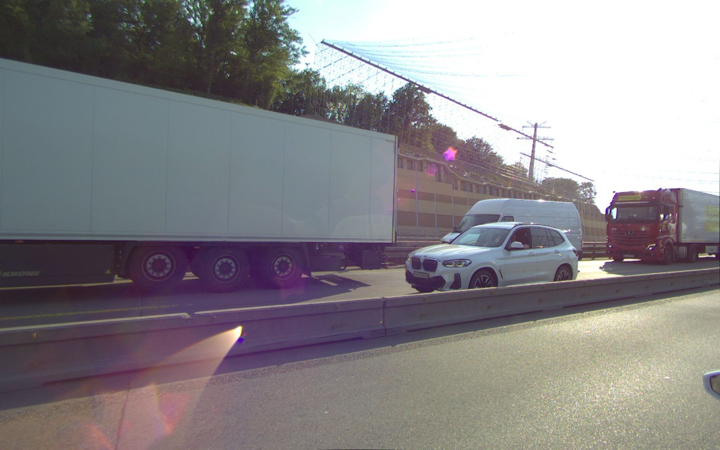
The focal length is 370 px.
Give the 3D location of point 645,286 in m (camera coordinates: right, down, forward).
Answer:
(7.34, 1.47, 9.58)

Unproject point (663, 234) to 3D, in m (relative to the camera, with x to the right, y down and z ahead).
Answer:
(15.75, 0.35, 19.33)

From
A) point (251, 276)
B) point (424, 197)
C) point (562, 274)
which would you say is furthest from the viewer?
point (424, 197)

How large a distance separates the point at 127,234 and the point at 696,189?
2835 centimetres

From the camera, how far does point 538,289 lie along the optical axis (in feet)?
23.5

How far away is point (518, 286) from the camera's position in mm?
6774

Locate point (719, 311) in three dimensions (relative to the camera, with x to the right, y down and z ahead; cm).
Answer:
(709, 159, 734)

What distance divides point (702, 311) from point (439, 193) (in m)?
65.5

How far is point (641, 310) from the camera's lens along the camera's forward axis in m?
7.18

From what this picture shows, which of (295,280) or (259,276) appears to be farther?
(259,276)

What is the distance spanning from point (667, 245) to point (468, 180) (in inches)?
2370

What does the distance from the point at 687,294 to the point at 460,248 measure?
6.50 metres

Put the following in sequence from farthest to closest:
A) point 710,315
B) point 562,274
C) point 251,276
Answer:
point 251,276, point 562,274, point 710,315

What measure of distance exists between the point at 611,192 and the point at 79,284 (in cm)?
2392

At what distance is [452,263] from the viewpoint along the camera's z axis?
293 inches

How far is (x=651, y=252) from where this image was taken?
18.8m

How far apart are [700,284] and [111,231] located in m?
15.5

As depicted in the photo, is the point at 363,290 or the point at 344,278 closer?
the point at 363,290

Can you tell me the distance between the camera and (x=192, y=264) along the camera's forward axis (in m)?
9.63

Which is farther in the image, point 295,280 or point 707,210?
point 707,210

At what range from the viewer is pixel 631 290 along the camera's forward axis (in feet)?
29.7

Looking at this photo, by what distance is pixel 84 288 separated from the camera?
7.62 meters

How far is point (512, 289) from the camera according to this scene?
21.8 ft
